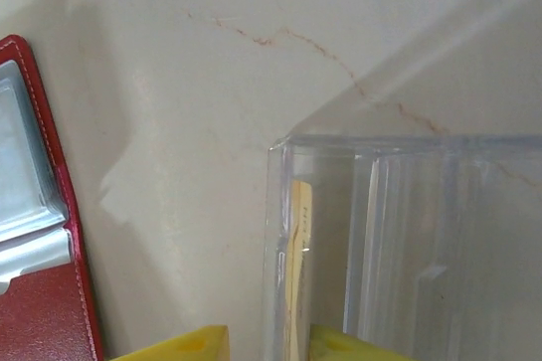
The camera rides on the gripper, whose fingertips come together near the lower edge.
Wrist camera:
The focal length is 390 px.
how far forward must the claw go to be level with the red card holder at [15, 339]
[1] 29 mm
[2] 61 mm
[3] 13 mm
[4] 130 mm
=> [2]
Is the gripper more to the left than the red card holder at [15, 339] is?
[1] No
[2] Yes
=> [1]
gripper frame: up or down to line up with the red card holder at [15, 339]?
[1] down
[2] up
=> [1]
